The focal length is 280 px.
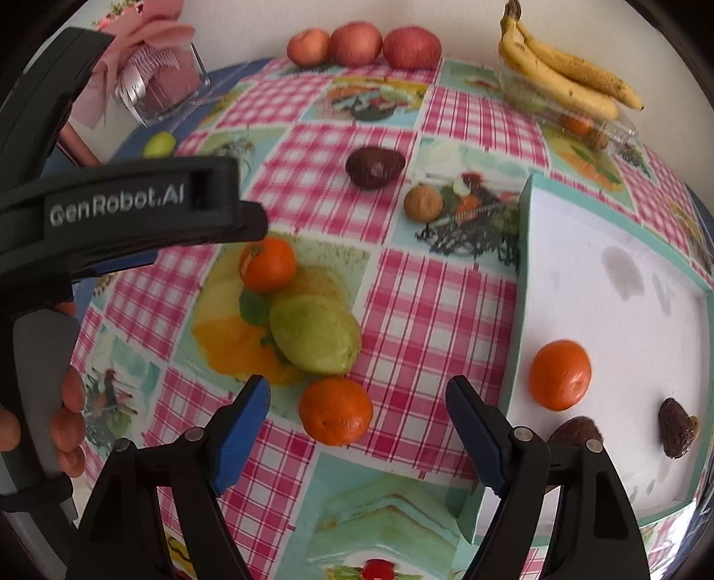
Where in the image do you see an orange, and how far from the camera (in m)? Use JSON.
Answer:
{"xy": [268, 264], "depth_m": 0.147}

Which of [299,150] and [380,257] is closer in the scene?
[380,257]

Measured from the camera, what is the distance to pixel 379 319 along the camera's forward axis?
158mm

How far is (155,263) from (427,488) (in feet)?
0.877

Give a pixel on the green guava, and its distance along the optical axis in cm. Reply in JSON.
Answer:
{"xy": [315, 333], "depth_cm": 12.3}

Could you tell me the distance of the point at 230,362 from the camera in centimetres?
15.9

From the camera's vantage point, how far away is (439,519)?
0.115 meters

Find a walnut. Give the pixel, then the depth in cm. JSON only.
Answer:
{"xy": [423, 203], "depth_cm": 15.7}

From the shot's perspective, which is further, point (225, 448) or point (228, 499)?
point (228, 499)

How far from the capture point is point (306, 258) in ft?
0.578

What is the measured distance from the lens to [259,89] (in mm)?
270

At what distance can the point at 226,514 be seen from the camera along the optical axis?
0.402 feet

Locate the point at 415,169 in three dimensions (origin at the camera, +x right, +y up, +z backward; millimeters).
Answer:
(46, 107, -191)

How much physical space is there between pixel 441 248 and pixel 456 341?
60mm

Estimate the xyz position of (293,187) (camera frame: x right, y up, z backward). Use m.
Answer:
(-0.049, 0.095, -0.198)

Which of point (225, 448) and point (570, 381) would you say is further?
point (570, 381)

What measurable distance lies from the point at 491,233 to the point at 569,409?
12.9cm

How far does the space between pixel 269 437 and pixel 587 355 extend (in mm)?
184

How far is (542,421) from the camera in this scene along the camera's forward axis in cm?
12.3

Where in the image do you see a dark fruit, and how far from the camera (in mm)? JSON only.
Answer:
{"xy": [375, 167], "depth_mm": 166}

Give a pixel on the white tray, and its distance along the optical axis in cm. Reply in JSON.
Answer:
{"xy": [520, 286], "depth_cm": 13.6}

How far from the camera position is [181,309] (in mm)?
175
